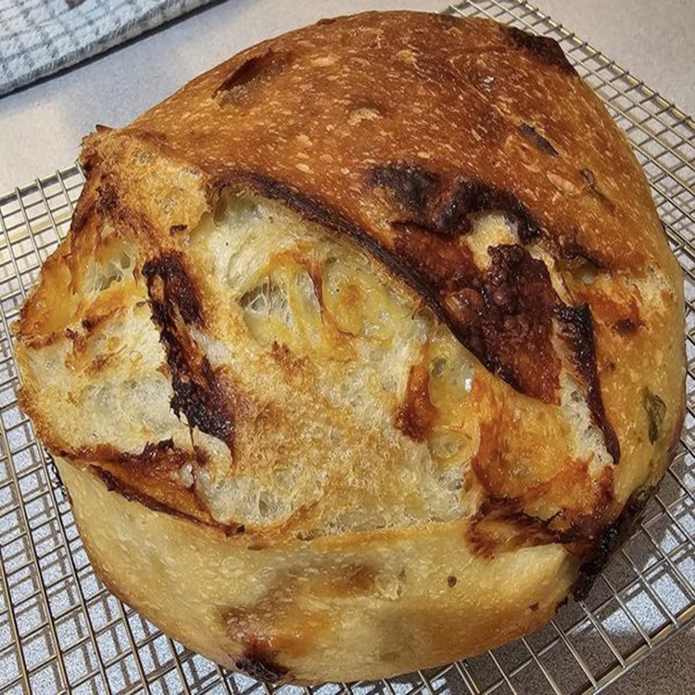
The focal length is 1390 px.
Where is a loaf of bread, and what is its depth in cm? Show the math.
Location: (359, 350)
Edge pixels: (155, 619), (572, 68)
Size in the image = √((572 - 155)² + (619 - 68)²) = 691 px
Physical size ≈ 22.0 cm
Depth = focal length × physical size / size in the image = 1390 × 22.0 / 691 = 44.3 cm
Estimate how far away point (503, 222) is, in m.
0.452
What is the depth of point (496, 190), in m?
0.453
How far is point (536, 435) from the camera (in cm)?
43.4
